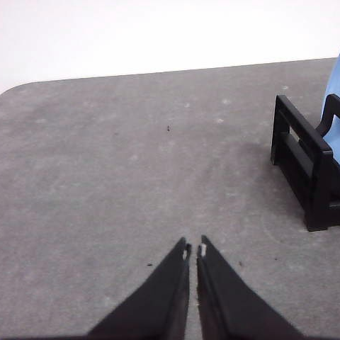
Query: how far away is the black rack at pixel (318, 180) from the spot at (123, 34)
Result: Close to 55.1cm.
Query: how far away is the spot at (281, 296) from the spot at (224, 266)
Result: Close to 15.1cm.
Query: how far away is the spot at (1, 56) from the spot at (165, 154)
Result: Close to 49.8cm.
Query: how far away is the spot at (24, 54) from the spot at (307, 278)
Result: Close to 69.3cm.
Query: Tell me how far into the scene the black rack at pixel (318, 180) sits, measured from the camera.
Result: Close to 24.6cm.
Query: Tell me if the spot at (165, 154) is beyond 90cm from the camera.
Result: no
